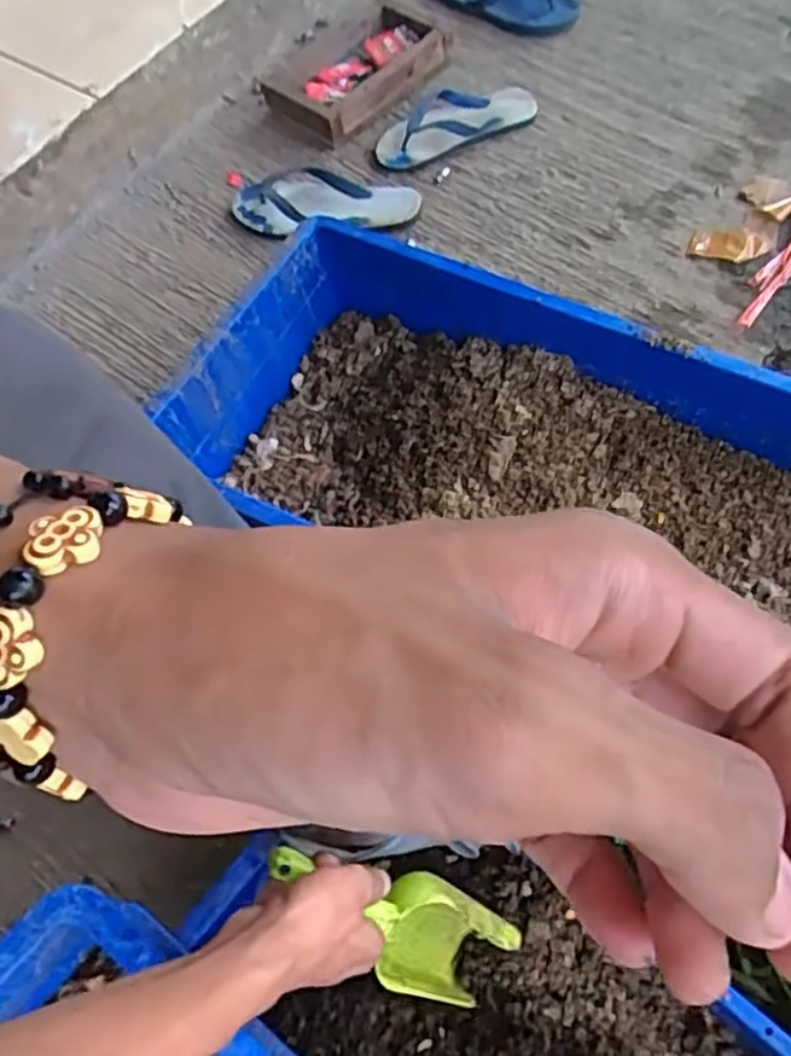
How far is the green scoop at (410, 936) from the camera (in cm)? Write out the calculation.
Endpoints: (268, 864), (474, 1003)
True span ≈ 17.1 cm
Span in the image = √((474 - 268)² + (1003 - 864)²) = 249 px
Focal length ≈ 770 px
Depth = focal length · true span / span in the image = 770 · 17.1 / 249 = 52.9 cm
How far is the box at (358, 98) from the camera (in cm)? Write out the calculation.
Endpoints: (289, 119), (425, 20)
True span ≈ 25.1 cm
Span in the image = √((425 - 289)² + (119 - 20)²) = 168 px
Depth = focal length · true span / span in the image = 770 · 25.1 / 168 = 115.0 cm
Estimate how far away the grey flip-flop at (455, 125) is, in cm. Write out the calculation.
Endpoints: (373, 157), (532, 94)
True span ≈ 24.7 cm
Span in the image = √((532 - 373)² + (157 - 94)²) = 171 px
Depth = focal length · true span / span in the image = 770 · 24.7 / 171 = 111.2 cm
